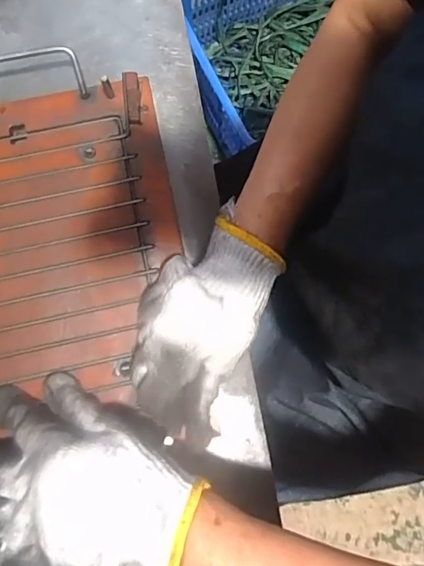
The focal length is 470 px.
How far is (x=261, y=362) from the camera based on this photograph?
0.619m

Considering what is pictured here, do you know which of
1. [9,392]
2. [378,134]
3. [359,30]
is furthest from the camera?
[9,392]

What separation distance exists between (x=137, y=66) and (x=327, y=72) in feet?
0.639

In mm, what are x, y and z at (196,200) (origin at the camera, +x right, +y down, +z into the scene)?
(-14, -76, 408)

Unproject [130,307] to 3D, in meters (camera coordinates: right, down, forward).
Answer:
(-0.067, 0.015, 0.392)

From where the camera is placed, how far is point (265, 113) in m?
1.054

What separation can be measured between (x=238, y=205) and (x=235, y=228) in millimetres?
19

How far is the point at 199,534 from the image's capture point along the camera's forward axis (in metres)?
0.304

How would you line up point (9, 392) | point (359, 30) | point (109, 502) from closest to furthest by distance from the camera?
point (359, 30), point (109, 502), point (9, 392)

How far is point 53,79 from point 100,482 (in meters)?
0.331

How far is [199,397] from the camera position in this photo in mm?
338

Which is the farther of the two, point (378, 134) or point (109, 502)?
point (109, 502)

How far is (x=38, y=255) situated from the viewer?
39.0 cm

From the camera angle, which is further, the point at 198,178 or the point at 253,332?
the point at 198,178

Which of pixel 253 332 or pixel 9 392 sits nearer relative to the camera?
pixel 253 332

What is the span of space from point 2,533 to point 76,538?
0.189ft

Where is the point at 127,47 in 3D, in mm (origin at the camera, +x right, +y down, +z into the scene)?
(-82, -226, 409)

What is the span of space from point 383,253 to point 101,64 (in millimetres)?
306

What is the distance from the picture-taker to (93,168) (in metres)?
0.391

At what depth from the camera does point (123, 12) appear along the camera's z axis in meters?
0.408

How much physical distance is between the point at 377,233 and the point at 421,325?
54mm

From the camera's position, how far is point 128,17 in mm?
408

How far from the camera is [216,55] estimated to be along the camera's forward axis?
1050mm
